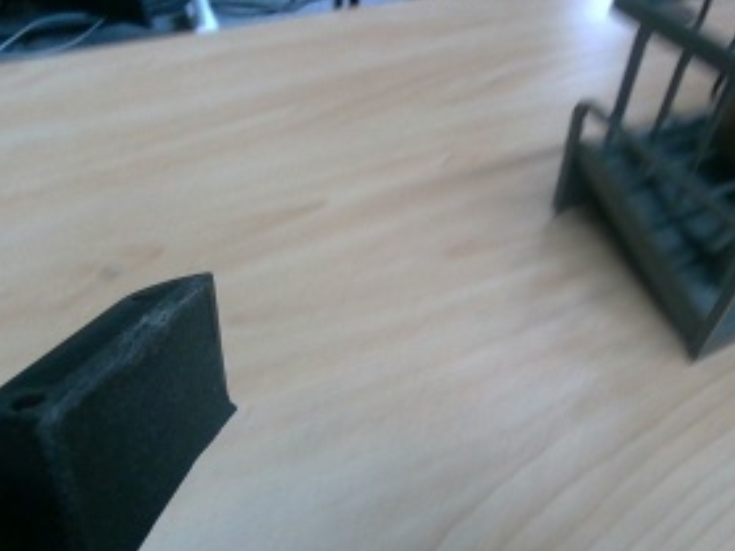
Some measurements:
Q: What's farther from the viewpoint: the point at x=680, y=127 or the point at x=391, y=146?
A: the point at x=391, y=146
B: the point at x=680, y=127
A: A: the point at x=391, y=146
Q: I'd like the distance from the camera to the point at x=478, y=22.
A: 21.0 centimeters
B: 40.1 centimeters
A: B: 40.1 centimeters
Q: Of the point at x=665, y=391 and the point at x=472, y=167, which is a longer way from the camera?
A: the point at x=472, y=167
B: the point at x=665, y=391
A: A: the point at x=472, y=167
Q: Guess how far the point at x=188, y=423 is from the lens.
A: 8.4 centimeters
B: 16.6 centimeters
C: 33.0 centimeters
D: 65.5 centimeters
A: A: 8.4 centimeters
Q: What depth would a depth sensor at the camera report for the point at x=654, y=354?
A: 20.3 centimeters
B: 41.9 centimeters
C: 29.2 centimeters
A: A: 20.3 centimeters
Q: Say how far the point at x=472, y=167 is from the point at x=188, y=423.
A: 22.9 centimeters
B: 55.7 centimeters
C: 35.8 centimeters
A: A: 22.9 centimeters
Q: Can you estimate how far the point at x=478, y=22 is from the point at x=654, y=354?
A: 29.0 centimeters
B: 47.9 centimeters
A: A: 29.0 centimeters
